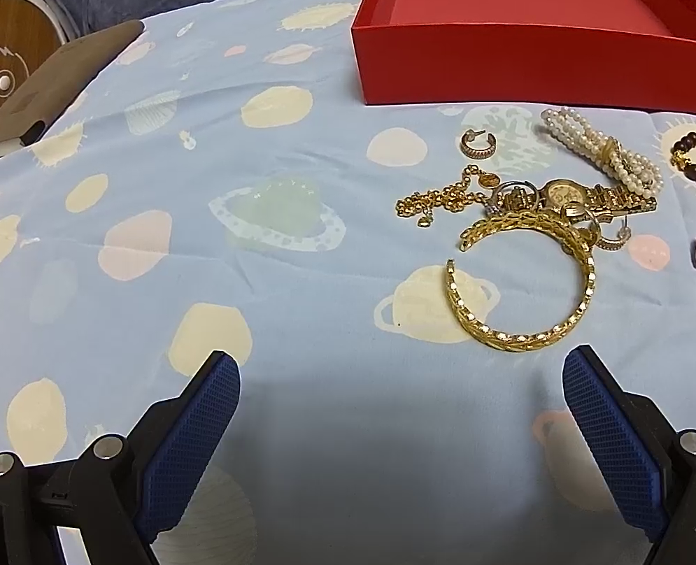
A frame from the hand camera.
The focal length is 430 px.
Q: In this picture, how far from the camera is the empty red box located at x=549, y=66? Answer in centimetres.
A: 18.7 cm
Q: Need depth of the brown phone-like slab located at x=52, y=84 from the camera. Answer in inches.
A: 13.4 in
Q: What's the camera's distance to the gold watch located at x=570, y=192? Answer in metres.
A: 0.168 m
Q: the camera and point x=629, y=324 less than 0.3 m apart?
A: yes
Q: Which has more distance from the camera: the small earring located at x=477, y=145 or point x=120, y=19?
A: point x=120, y=19
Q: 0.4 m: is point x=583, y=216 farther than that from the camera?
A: no
